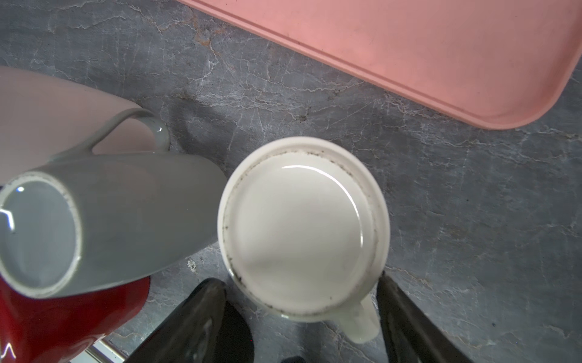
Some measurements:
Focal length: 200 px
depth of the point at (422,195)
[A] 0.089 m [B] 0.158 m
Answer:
B
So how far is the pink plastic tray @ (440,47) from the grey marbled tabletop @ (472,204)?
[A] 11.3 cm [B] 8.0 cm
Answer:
A
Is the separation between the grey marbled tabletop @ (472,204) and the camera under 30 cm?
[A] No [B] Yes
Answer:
B
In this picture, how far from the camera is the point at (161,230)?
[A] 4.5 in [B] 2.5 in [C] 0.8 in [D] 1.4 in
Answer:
A
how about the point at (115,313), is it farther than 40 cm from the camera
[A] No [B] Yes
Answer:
A
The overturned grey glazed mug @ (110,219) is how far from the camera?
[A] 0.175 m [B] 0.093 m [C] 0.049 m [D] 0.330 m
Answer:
B
